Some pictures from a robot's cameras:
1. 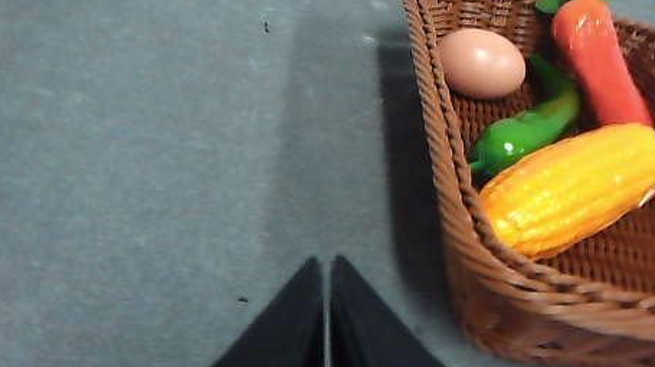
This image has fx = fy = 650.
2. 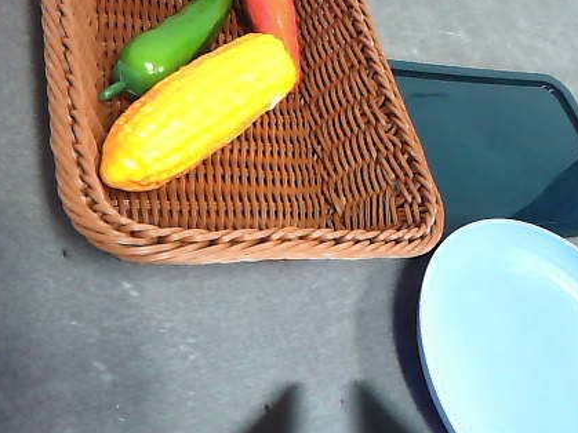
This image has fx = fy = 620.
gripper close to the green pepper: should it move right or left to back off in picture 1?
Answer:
left
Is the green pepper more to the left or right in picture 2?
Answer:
left
